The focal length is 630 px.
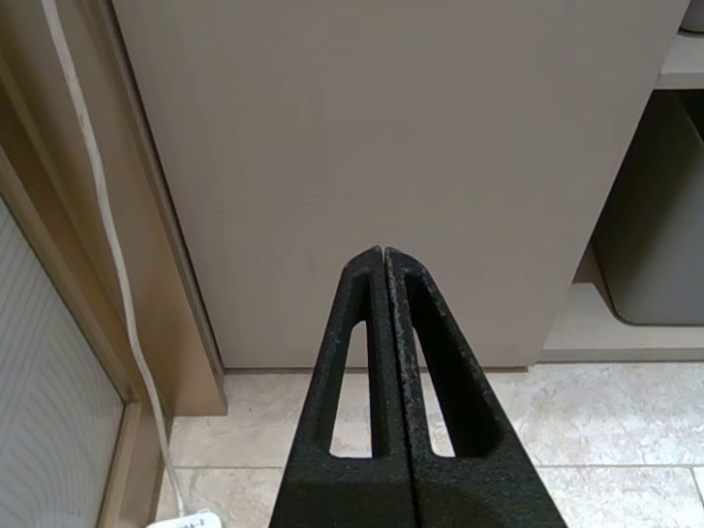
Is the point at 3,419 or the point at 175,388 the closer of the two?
the point at 3,419

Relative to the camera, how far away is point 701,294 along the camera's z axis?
2.467 feet

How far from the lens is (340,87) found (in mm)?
478

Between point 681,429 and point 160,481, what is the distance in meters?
0.631

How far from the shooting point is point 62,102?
1.389ft

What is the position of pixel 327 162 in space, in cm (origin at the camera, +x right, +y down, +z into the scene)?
(-2.2, -8.5, 53.4)

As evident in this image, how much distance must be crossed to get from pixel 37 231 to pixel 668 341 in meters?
0.737

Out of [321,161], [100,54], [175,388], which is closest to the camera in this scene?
[100,54]

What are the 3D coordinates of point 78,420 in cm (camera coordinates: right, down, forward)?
(-25.0, 14.3, 55.2)

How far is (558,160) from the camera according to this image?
0.535m

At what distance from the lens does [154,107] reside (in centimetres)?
48.7

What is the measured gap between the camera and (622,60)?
0.465m

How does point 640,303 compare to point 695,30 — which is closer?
point 695,30

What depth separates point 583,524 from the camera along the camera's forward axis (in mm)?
687

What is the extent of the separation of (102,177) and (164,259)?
139mm

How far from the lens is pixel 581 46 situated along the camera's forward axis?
17.94 inches

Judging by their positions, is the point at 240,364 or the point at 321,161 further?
the point at 240,364

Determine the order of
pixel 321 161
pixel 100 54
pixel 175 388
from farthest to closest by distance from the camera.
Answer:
pixel 175 388, pixel 321 161, pixel 100 54

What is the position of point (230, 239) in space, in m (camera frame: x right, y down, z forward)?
(-0.119, -0.023, 0.607)

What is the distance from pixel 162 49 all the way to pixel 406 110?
186mm

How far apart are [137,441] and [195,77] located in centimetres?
40.0

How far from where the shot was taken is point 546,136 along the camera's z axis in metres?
0.516

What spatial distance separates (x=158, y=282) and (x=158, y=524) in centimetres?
27.9
